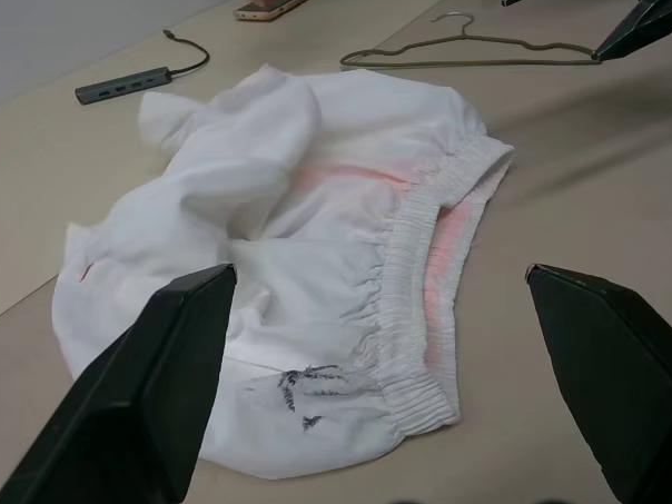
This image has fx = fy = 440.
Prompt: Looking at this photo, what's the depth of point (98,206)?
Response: 14.0 inches

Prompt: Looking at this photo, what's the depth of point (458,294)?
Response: 9.7 inches

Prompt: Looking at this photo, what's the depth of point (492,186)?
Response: 12.0 inches

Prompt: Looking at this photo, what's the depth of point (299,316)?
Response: 9.2 inches

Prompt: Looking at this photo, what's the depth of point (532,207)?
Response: 11.3 inches

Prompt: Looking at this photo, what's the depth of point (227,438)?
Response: 7.4 inches

